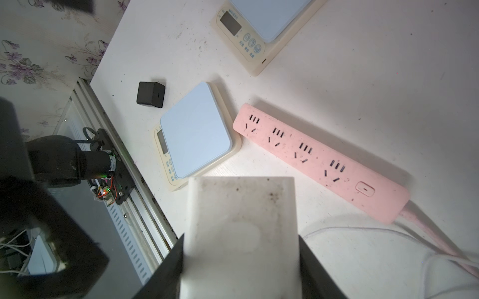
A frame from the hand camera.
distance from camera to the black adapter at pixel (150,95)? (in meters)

0.35

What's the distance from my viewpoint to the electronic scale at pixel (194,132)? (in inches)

12

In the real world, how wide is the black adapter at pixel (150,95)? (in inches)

2

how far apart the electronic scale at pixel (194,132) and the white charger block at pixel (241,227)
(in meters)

0.24

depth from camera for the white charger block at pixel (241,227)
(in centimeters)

7

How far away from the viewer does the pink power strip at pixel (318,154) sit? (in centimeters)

22

